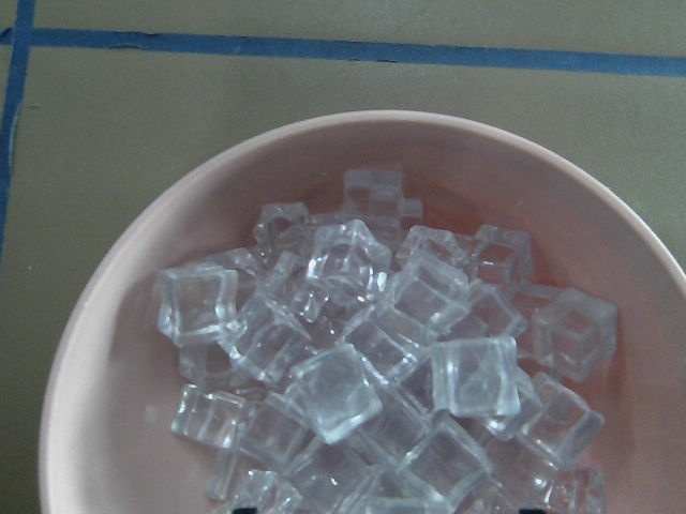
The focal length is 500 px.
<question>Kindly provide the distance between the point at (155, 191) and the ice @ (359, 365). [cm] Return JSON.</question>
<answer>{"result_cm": 15}</answer>
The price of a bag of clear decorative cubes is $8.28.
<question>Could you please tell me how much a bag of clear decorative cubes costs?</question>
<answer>A bag of clear decorative cubes costs $8.28.</answer>
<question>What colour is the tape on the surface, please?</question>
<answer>Blue</answer>
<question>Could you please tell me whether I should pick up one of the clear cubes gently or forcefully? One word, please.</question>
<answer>Gently</answer>
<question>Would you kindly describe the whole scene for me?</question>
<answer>A round, pale pink bowl filled with clear, ice-like cubes sits on a brownish surface. Strips of blue tape run along the surface behind the bowl and at the left.</answer>
